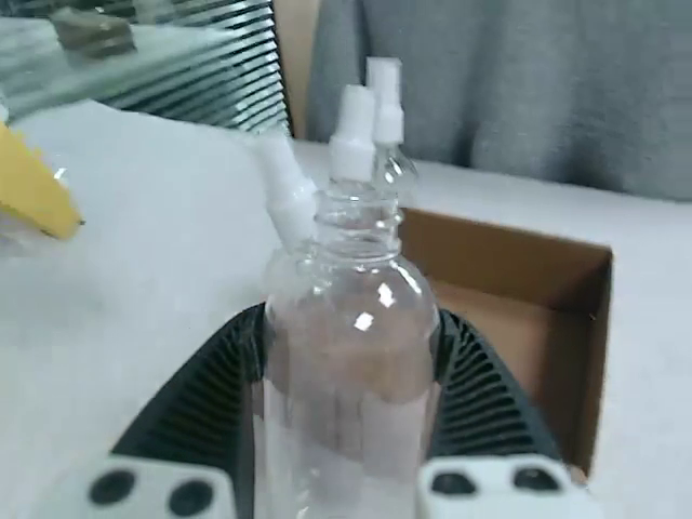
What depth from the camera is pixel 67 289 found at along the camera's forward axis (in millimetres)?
376

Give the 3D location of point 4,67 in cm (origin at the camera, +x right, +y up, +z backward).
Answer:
(-49.5, 27.1, -68.2)

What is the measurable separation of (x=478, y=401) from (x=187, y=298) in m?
0.301

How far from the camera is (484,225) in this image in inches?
11.51

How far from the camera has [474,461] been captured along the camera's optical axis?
0.263ft

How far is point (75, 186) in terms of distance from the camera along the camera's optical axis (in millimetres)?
533

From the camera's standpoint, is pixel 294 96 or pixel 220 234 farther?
pixel 294 96

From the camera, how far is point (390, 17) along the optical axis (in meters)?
0.435

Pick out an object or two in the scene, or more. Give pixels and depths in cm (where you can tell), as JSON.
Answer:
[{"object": "brown cardboard box", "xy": [524, 271], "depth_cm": 29.3}, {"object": "clear plastic bottle", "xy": [351, 369]}]

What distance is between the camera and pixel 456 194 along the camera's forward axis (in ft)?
1.506

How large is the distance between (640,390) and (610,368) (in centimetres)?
2.0

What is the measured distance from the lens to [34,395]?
11.40 inches

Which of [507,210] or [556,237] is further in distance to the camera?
[507,210]

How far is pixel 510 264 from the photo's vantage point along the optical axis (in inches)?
11.63

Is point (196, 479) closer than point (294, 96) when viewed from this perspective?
Yes

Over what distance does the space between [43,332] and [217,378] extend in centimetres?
29.8

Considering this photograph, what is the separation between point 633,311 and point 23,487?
0.363m

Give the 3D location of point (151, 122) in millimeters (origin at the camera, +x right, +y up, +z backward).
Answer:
(-293, 197, -702)
